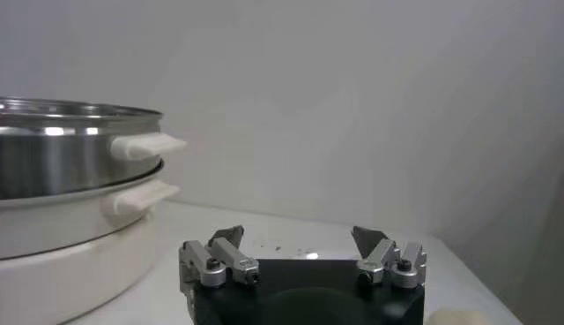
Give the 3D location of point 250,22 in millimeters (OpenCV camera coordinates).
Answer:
(-71, -289, 591)

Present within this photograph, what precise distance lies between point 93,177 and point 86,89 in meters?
0.495

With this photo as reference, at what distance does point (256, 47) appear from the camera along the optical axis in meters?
0.598

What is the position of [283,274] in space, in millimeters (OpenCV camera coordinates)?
(-1, 58, 152)

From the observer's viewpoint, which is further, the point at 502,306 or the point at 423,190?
the point at 423,190

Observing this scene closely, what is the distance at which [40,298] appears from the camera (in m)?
0.278

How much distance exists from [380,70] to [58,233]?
57.0 centimetres

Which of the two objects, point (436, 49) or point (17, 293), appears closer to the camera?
point (17, 293)

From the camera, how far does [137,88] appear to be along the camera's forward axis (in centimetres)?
64.5

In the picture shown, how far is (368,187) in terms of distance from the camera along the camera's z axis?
63.0 centimetres

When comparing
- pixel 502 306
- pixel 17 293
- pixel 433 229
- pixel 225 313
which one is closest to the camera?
pixel 225 313

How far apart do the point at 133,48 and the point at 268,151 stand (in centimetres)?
37.3

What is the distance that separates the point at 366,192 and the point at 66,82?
2.398 ft

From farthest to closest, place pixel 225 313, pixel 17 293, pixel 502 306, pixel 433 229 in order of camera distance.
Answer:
pixel 433 229
pixel 502 306
pixel 17 293
pixel 225 313

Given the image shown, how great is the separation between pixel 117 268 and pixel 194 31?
48.5 centimetres

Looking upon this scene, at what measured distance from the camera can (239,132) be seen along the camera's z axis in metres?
0.636

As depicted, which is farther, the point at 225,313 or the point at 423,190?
the point at 423,190

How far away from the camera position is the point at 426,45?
1.841 ft

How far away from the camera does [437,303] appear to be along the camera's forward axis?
1.322ft

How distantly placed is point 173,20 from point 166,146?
16.04 inches

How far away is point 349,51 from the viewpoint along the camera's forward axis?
1.898 ft

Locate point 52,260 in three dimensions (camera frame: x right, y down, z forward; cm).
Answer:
(-22.5, 9.4, 27.6)

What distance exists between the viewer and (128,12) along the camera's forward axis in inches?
24.28
